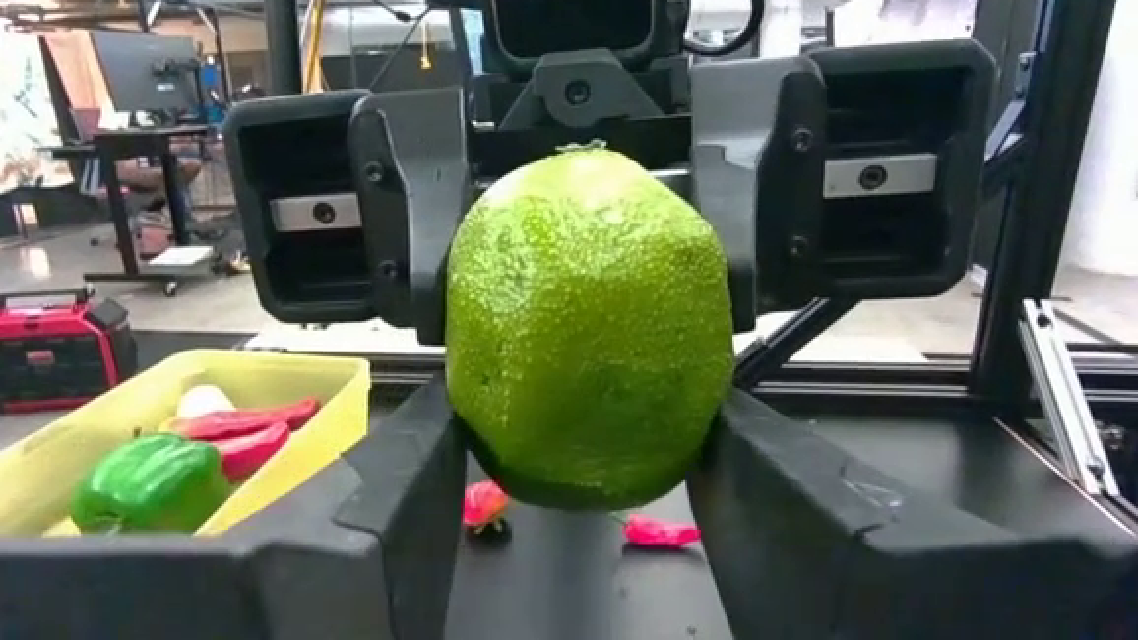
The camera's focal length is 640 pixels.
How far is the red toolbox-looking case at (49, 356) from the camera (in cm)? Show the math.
Actual size ≈ 45.9 cm
Endpoints: (43, 293), (54, 408)
Size in pixels = √((54 - 43)² + (408 - 293)²) = 116 px
Depth = focal length · actual size / size in pixels = 640 · 45.9 / 116 = 253.2 cm
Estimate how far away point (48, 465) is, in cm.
43.8
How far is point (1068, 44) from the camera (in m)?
0.45
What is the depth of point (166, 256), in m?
4.03
